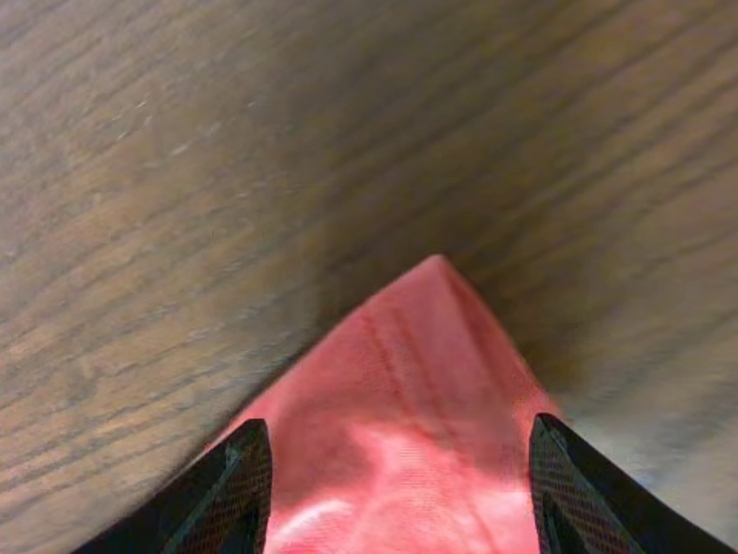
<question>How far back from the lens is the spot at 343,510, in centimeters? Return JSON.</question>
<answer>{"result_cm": 12.0}</answer>
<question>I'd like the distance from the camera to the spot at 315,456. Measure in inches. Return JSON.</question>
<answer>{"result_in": 4.7}</answer>
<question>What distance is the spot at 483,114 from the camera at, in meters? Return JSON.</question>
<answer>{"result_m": 0.110}</answer>
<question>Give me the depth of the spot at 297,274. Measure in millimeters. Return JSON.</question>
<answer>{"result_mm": 122}</answer>
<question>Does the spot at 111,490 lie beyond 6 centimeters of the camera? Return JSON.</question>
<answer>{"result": true}</answer>
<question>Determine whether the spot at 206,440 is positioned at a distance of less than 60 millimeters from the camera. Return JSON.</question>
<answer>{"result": false}</answer>
